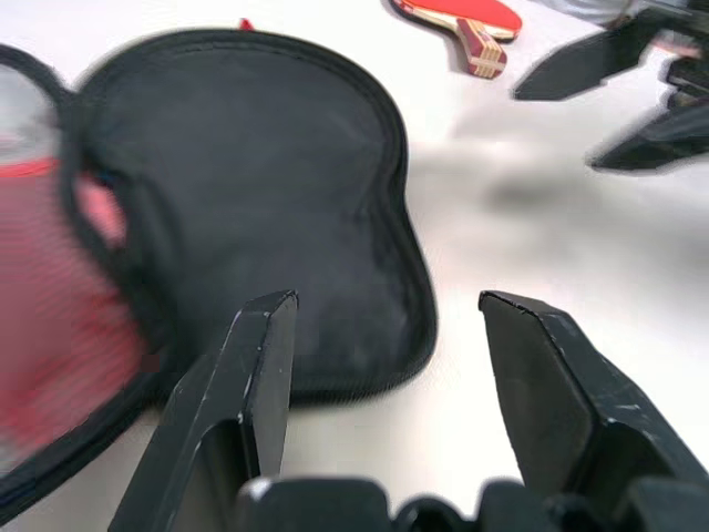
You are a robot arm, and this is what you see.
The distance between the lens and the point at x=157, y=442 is 58 mm.
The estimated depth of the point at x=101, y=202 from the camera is 183 mm.
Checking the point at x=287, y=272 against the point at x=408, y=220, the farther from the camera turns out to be the point at x=408, y=220.
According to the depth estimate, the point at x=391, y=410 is 154 mm from the camera.
